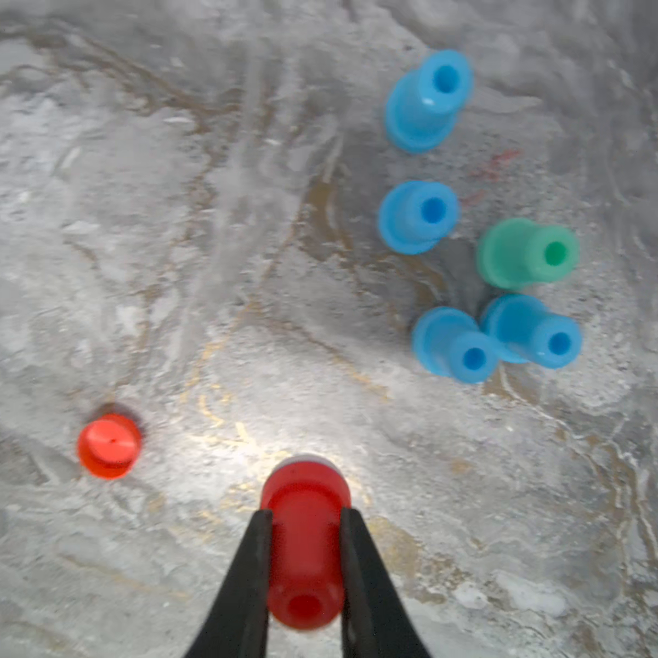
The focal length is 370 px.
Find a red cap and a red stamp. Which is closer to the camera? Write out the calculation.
Red cap: at (109, 446), depth: about 16.7 cm
Red stamp: at (304, 547), depth: about 8.0 cm
Comparison: 8.0 < 16.7
Closer to the camera: red stamp
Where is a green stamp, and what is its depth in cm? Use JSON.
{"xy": [525, 254], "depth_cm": 12.4}
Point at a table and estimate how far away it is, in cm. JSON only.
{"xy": [27, 284], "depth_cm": 15.9}
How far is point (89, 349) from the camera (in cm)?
16.3
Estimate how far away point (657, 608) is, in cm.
18.2
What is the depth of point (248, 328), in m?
0.162
